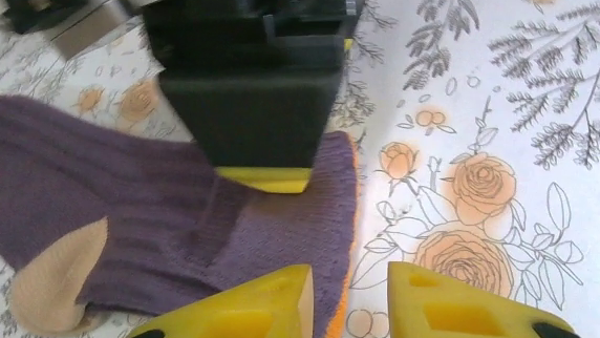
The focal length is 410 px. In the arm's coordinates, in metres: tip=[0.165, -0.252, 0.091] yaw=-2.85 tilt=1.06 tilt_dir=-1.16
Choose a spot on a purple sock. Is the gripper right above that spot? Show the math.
Purple sock: at (136, 208)
Spot straight below the gripper: (388, 332)
Gap right in the image ~ -0.116 m
Gap up in the image ~ 0.057 m
Image right, in the arm's axes = (cos(yaw), sin(yaw)) = (cos(-2.85), sin(-2.85)) = (-0.958, -0.287)
Image up, in the arm's axes = (-sin(yaw), cos(yaw)) = (0.287, -0.958)
Move = gap right * image right + gap up * image up = -0.116 * (-0.958, -0.287) + 0.057 * (0.287, -0.958) = (0.127, -0.021) m
Goal = tip + move = (0.165, -0.252) + (0.127, -0.021) = (0.292, -0.273) m
Distance to move = sqrt(0.127**2 + (-0.021)**2) = 0.129 m
Lined up (within 0.02 m)? 0.129 >= 0.02, so no
